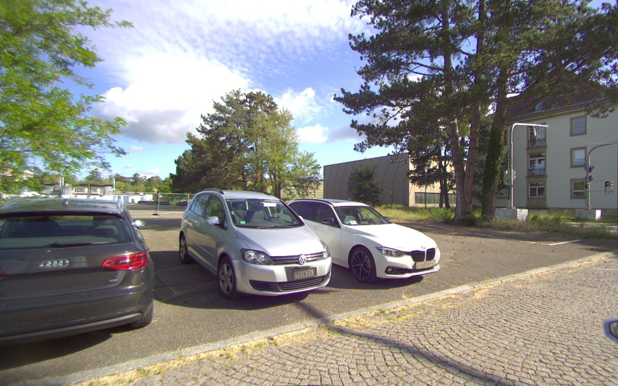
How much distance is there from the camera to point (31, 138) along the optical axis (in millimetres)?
8748

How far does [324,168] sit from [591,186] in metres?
52.2

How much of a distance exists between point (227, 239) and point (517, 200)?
4642cm

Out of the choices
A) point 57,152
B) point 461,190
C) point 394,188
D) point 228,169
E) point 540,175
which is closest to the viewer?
point 57,152

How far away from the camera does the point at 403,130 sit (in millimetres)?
14205

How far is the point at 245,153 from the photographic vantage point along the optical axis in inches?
1689

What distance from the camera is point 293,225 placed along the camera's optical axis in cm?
550

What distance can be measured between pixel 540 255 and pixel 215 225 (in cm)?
895

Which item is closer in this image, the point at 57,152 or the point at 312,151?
the point at 57,152

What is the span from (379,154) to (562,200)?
31507 mm

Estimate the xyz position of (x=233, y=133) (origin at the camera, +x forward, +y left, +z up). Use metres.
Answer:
(48.02, 11.79, 9.09)

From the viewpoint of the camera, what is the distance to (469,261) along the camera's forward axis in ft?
25.6

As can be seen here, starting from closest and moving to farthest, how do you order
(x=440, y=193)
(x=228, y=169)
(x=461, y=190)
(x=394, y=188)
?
(x=461, y=190) < (x=440, y=193) < (x=228, y=169) < (x=394, y=188)

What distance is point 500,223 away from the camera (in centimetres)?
1651

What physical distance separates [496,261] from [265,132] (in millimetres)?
45479

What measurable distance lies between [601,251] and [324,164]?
230 ft

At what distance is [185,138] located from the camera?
47.0 metres

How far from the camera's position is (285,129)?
44.1m

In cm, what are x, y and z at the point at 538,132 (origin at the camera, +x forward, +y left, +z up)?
(4354, -3125, 828)

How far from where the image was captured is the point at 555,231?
14119 millimetres

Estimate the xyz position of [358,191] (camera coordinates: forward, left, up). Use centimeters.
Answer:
(4903, -728, 62)

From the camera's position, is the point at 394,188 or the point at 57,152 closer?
the point at 57,152

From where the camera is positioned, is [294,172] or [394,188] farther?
[394,188]
